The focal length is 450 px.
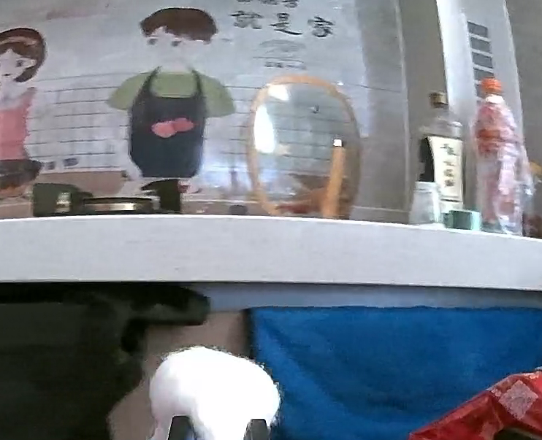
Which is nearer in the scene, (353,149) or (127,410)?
(127,410)

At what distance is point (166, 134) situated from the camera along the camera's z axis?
945 mm

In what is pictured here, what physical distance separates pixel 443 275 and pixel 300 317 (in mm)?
139

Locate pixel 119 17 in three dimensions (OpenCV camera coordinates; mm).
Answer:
(-329, -489, 935)

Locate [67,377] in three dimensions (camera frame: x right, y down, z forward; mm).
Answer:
(-166, 125, 324)

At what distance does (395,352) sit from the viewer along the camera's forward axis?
0.397m

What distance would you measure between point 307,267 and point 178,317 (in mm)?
113

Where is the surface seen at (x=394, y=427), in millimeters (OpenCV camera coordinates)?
(125, 195, 394)

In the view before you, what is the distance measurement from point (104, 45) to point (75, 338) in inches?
31.79

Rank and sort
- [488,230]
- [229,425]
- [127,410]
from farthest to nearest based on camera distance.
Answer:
[488,230], [127,410], [229,425]

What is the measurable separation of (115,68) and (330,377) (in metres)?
0.832

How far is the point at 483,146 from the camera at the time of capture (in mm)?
720

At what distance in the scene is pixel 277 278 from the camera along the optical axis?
1.204 ft

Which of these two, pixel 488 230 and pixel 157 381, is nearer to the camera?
pixel 157 381

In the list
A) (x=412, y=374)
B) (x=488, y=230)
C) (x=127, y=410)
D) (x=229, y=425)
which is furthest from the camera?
(x=488, y=230)

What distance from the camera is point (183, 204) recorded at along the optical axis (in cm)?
94.5

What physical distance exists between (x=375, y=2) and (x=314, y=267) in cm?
93.6

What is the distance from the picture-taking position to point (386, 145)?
1027 millimetres

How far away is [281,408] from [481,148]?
58.5cm

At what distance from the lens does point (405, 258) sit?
1.271 feet

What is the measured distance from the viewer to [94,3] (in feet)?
3.038

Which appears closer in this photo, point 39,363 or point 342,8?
point 39,363

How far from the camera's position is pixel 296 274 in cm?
37.0
